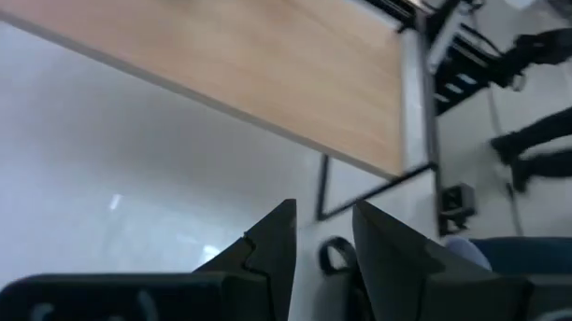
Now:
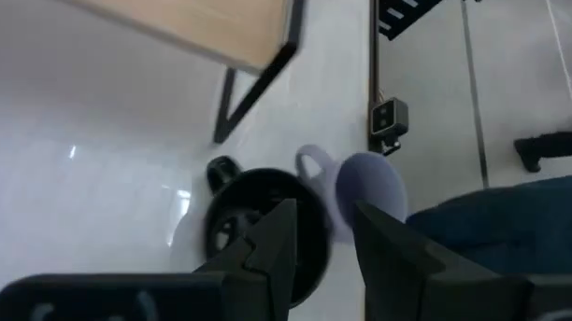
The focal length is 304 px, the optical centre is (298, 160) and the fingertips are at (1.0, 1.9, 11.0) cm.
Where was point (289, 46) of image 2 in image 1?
[431, 164]
